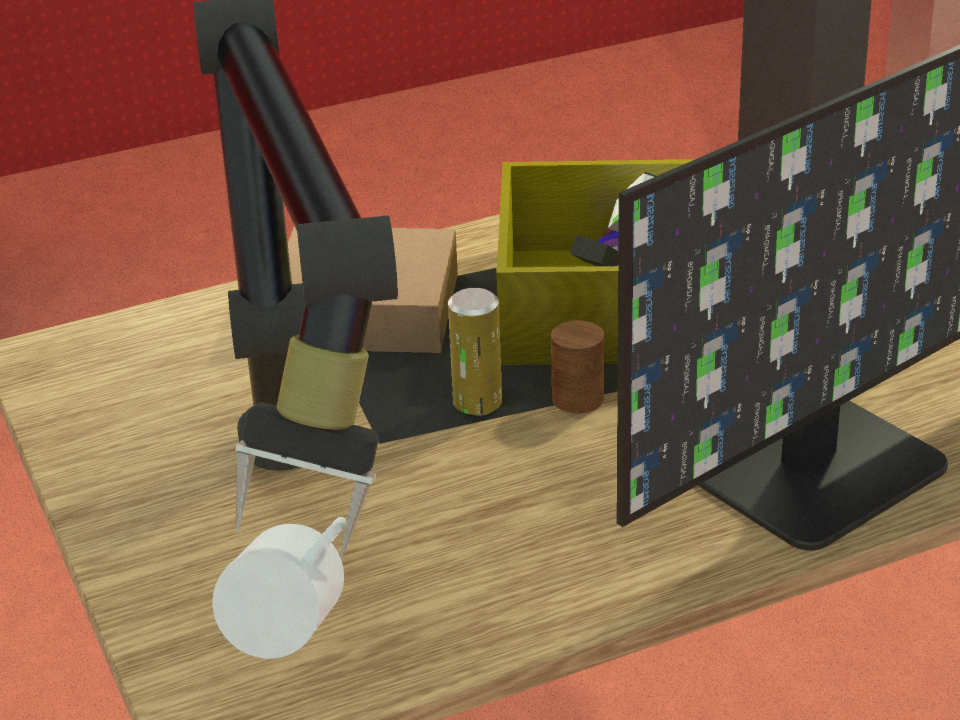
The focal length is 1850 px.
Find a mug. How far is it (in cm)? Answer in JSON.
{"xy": [279, 589], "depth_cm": 151.9}
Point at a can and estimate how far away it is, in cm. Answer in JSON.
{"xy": [475, 351], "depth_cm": 193.8}
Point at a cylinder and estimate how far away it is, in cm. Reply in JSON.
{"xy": [577, 366], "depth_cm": 195.3}
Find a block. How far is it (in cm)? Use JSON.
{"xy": [594, 252], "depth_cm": 207.5}
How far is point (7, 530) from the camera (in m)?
3.26
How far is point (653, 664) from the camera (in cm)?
291.6
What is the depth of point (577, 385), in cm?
196.6
